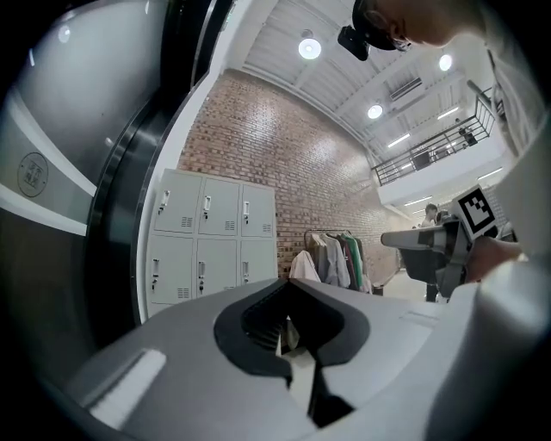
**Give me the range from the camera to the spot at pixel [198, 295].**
Around 61 cm

